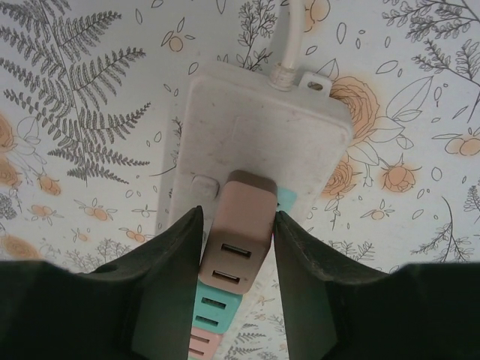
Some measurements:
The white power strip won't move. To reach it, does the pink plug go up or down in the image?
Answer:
up
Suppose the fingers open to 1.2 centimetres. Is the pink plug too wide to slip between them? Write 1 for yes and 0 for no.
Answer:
1
